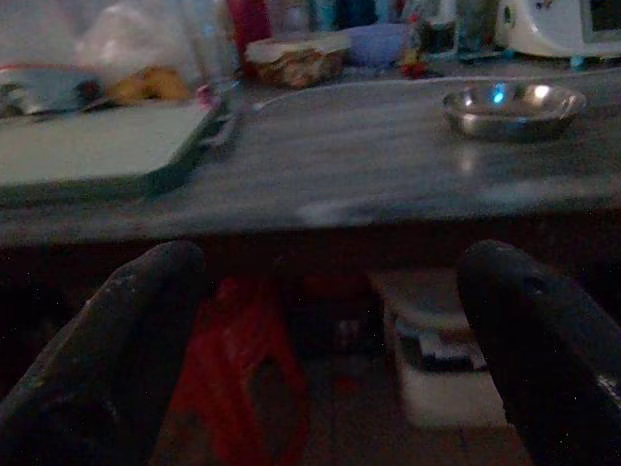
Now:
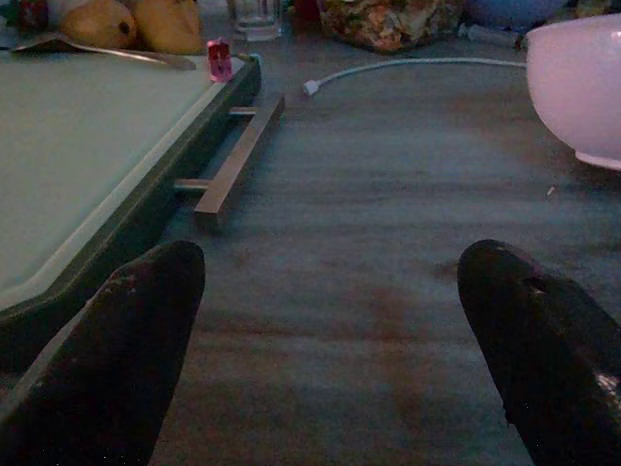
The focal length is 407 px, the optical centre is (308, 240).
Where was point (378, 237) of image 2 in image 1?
[290, 147]
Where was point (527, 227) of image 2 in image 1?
[351, 137]
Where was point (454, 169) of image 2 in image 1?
[326, 126]
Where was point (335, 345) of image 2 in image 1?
[273, 170]
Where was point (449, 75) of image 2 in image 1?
[334, 93]
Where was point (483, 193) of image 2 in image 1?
[336, 131]
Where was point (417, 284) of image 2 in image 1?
[304, 155]
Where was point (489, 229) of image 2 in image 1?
[335, 140]
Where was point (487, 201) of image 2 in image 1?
[337, 133]
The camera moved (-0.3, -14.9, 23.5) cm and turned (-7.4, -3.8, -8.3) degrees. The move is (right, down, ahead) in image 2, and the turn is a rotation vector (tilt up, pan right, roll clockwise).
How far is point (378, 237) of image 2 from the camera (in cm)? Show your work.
Match in image 1: (290, 147)
Lens distortion: small
With the camera's turn undone = (290, 147) rotated by (7.4, 3.8, 8.3) degrees = (335, 90)
Disparity in y = 90 − 237 = -147 px
Pixels from centre = 90 − 240 = -150 px
Depth = (focal length × move down − pixels from centre × move ahead) / disparity = (407 × (-14.9) − (-150) × 23.5) / (-147) = (-6064.3 − (-3525)) / (-147) = -2539.3 / (-147) = 17.3 cm
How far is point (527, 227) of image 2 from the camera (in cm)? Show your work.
Match in image 1: (351, 137)
Lens distortion: small
With the camera's turn undone = (351, 137) rotated by (7.4, 3.8, 8.3) degrees = (400, 87)
Disparity in y = 87 − 227 = -140 px
Pixels from centre = 87 − 240 = -153 px
Depth = (focal length × move down − pixels from centre × move ahead) / disparity = (407 × (-14.9) − (-153) × 23.5) / (-140) = (-6064.3 − (-3595.5)) / (-140) = -2468.8 / (-140) = 17.6 cm
